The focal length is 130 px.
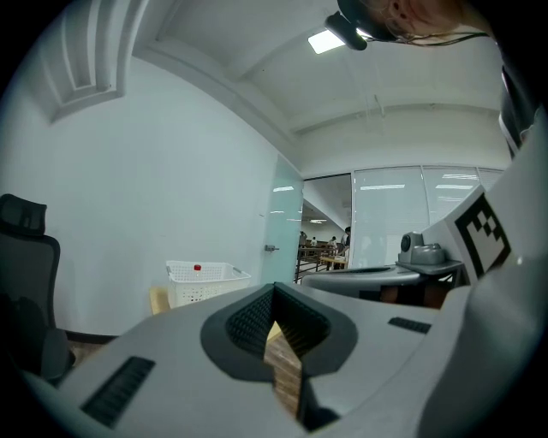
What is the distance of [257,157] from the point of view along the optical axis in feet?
5.191

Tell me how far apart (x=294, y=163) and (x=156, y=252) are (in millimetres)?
2664

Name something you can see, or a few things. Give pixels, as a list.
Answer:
- black office chair (21, 282)
- white slatted basket (204, 278)

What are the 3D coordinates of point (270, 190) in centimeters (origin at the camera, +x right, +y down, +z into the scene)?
(-5.2, -41.7, 179.9)

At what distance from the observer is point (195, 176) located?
101.7 cm

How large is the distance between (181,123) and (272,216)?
1.476m

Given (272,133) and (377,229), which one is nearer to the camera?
(377,229)

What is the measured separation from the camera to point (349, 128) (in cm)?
197.6

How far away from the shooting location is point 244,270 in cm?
148.0

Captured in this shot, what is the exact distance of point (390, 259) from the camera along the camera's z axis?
140.7 cm

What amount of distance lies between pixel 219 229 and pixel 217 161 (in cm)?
68.9

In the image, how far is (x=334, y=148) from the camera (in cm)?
214.4

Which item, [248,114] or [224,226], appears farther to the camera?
[248,114]

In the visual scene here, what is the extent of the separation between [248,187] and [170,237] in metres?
0.972

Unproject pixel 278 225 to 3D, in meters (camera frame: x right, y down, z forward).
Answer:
(0.071, 0.083, 1.877)

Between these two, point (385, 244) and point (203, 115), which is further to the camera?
point (385, 244)

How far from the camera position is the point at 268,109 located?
6.044 feet

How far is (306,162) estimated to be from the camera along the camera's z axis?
2447mm
